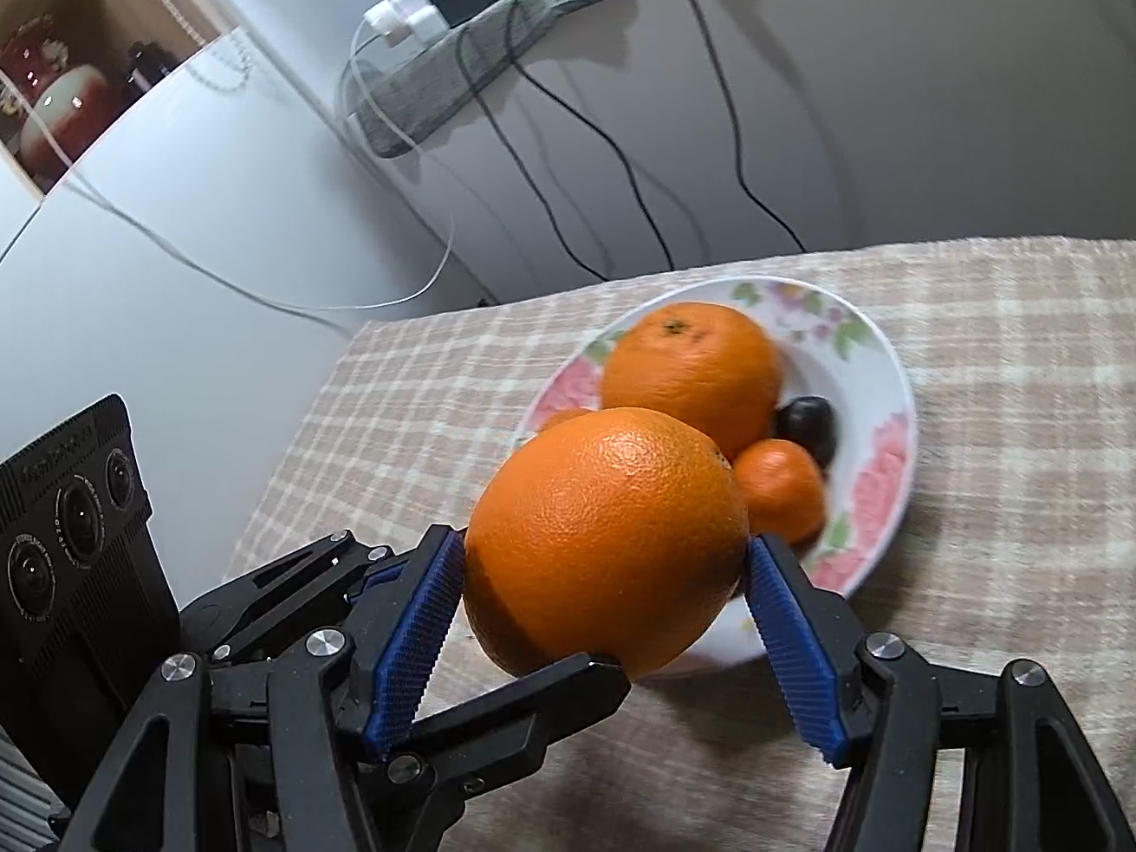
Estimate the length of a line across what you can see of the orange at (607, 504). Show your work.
True size ≈ 5.5 cm
Edge pixels: (604, 653), (609, 410)
Size in the image = sqrt((609 - 604)^2 + (653 - 410)^2) = 243 px
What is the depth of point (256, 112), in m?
0.456
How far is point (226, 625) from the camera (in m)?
0.128
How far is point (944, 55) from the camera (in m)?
0.265
